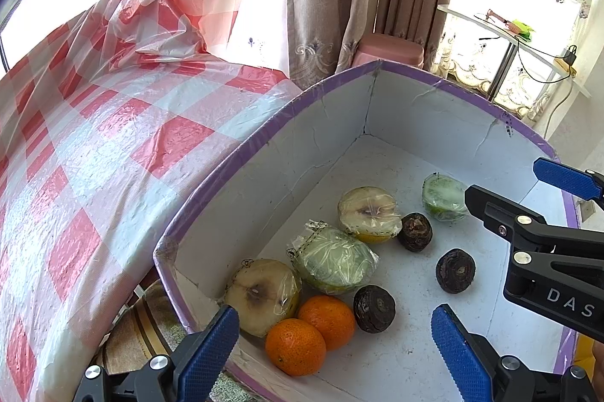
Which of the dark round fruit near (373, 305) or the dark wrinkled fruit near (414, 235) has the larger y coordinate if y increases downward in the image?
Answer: the dark round fruit
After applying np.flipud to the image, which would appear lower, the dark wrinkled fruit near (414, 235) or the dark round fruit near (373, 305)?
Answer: the dark wrinkled fruit
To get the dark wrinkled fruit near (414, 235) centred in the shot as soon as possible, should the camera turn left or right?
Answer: right
